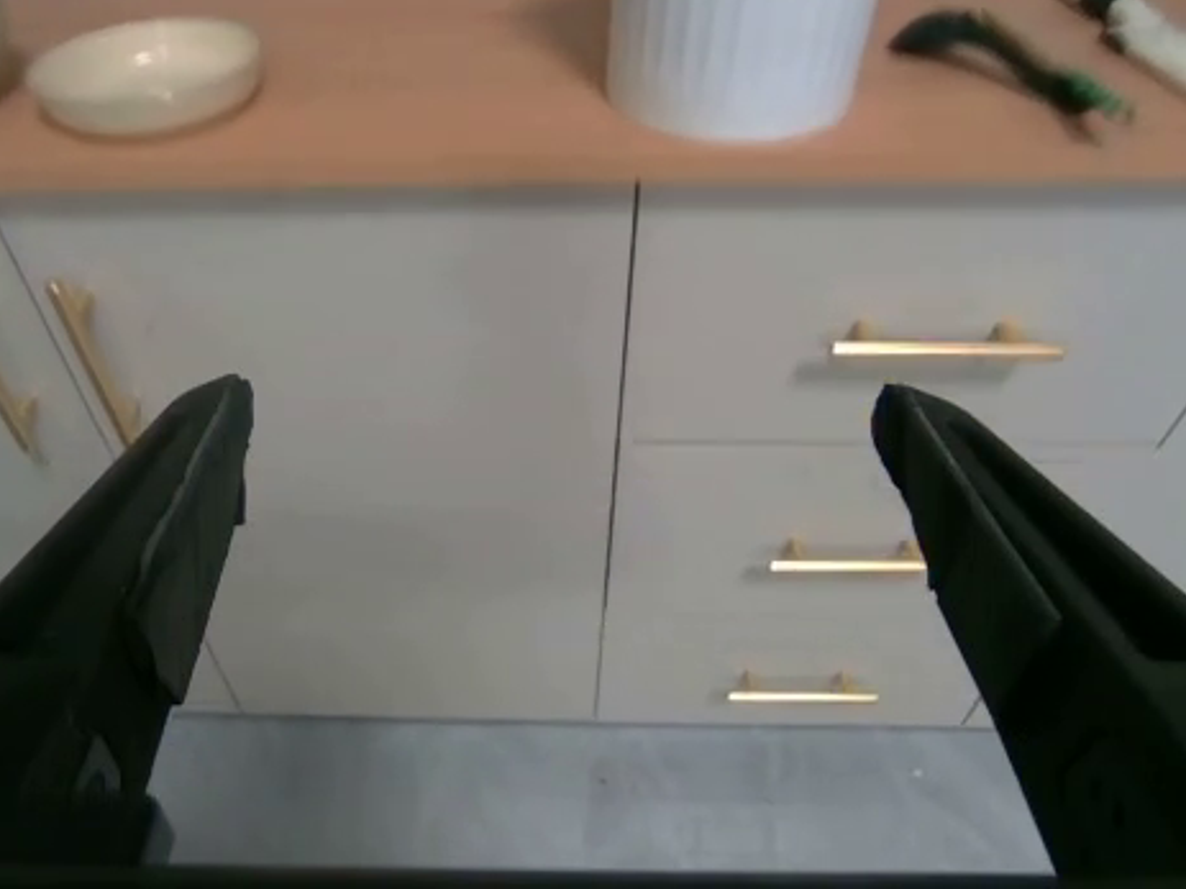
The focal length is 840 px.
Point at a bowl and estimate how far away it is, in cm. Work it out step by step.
Pixel: (119, 103)
Edges: (29, 76), (259, 76)
Span in pixels = 259 - 29 = 230 px
Physical span ≈ 12.6 cm
Distance from the camera = focal length × physical span / span in pixels = 840 × 12.6 / 230 = 46.0 cm
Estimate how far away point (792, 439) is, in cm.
58.8
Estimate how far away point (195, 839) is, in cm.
91.8
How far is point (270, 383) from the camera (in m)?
0.562
